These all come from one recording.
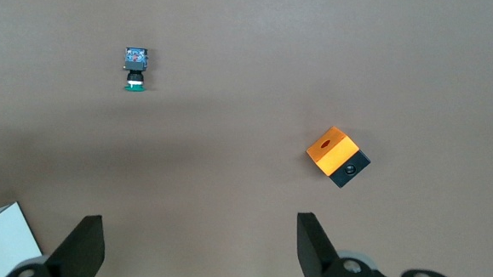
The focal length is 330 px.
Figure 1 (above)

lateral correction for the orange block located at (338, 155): right
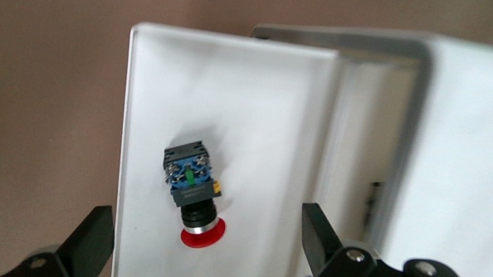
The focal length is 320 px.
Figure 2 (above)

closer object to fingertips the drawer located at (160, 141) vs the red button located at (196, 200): the red button
